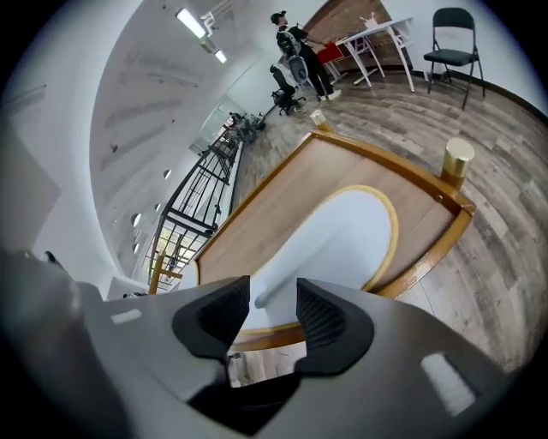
Q: how far the surface at (372, 176) from the surface at (372, 178)
I need it in centimetres. Number only.
A: 0.4
Q: how far the surface at (273, 166) from the surface at (380, 190)
I need it in centimetres. Number only.
A: 195.2
Q: how far the surface at (256, 225) from the surface at (376, 184)
I need it in centimetres. Number only.
A: 19.0
